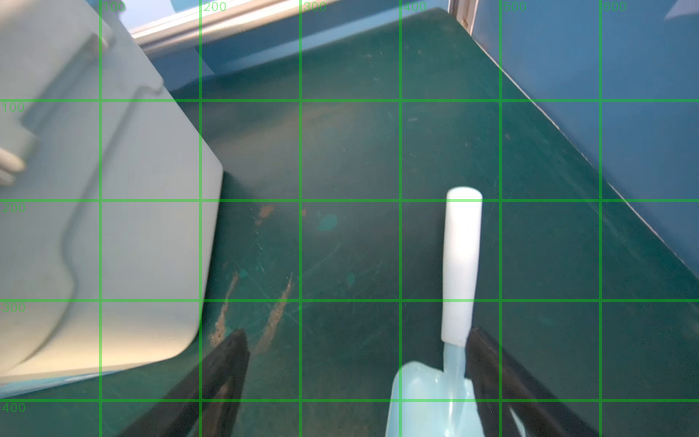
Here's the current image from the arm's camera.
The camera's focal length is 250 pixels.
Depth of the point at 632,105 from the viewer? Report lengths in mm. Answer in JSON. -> {"answer_mm": 197}
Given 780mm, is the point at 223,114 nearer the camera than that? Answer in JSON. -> {"answer": true}
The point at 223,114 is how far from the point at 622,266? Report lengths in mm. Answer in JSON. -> {"answer_mm": 443}
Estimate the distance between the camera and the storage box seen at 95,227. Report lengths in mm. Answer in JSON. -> {"answer_mm": 131}
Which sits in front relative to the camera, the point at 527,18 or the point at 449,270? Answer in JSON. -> {"answer": "point at 449,270"}
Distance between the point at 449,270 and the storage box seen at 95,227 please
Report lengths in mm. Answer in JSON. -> {"answer_mm": 214}
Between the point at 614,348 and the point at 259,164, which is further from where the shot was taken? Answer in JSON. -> {"answer": "point at 259,164"}
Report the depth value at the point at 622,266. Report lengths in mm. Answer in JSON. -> {"answer_mm": 170}
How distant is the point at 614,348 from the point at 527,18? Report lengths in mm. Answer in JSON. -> {"answer_mm": 322}
